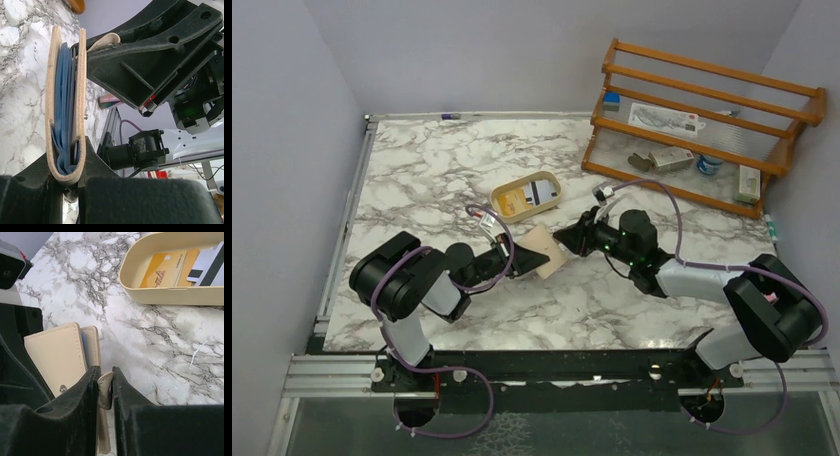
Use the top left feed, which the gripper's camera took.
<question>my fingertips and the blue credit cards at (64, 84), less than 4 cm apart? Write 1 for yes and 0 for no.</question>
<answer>0</answer>
